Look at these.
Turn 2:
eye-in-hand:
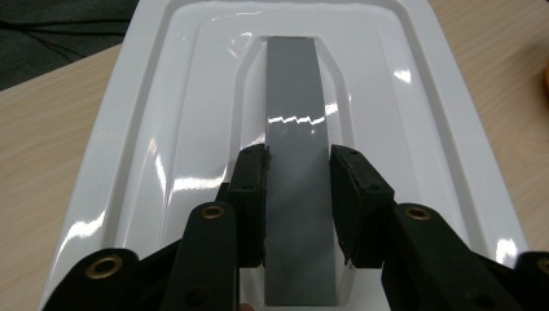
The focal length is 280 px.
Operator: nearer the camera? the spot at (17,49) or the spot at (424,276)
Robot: The spot at (424,276)
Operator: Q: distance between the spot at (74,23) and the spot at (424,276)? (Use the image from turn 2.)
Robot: ~1631 millimetres
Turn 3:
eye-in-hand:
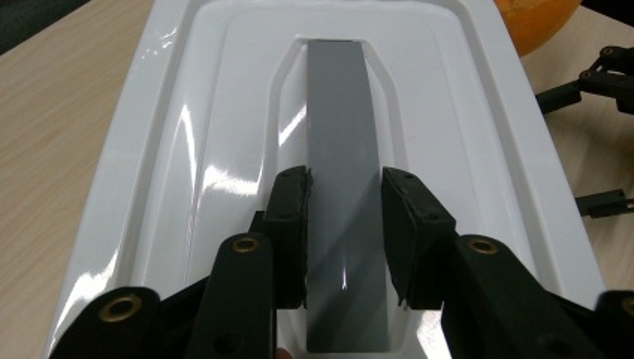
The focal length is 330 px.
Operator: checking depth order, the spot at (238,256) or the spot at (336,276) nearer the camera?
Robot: The spot at (238,256)
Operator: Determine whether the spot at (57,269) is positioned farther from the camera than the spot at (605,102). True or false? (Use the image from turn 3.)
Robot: False
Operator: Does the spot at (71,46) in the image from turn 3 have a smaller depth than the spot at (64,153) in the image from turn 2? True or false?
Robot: False
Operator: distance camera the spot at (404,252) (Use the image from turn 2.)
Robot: ~62 millimetres
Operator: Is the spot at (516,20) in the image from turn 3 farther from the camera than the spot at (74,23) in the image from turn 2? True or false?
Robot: False
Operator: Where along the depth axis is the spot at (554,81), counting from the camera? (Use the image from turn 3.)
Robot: ~326 millimetres
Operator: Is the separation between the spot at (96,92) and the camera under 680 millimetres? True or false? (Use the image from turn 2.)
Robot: True
